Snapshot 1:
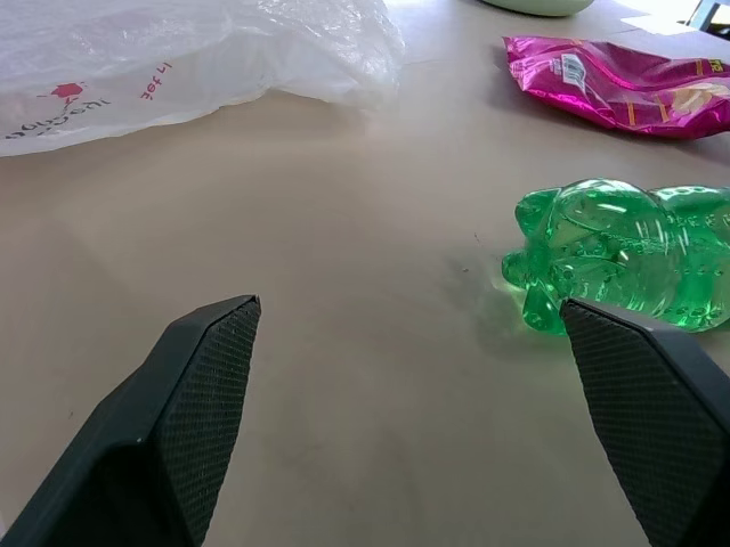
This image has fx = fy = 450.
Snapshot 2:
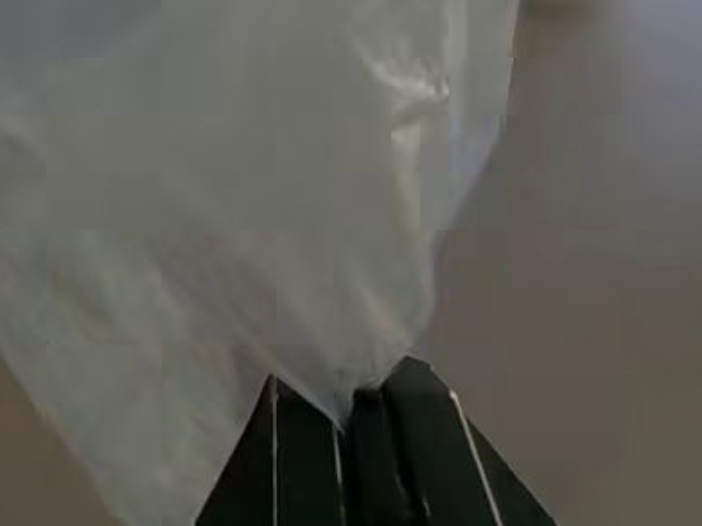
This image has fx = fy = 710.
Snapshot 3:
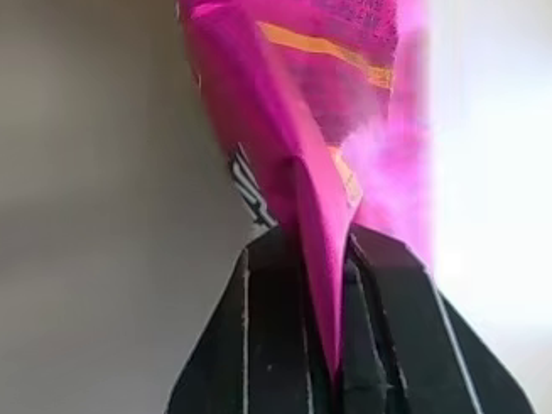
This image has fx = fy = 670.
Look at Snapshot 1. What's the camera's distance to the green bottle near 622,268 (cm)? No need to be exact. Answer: Somewhere near 15 cm.
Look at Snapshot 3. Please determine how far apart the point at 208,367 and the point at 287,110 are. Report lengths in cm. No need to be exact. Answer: Roughly 3 cm.
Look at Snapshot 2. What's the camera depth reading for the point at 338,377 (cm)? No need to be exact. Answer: About 8 cm from the camera.
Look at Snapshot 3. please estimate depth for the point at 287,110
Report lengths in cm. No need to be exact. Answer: Roughly 8 cm.
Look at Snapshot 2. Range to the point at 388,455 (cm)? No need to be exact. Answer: The point at 388,455 sits about 7 cm away.
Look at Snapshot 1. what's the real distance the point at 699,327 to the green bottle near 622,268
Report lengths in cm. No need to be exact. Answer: About 5 cm, straight-line.
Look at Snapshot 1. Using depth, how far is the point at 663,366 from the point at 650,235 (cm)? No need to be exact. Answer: It's about 10 cm.
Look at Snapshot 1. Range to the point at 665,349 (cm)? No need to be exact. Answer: It's roughly 7 cm from the lens.
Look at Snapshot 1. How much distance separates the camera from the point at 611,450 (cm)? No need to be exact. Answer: Approximately 8 cm.
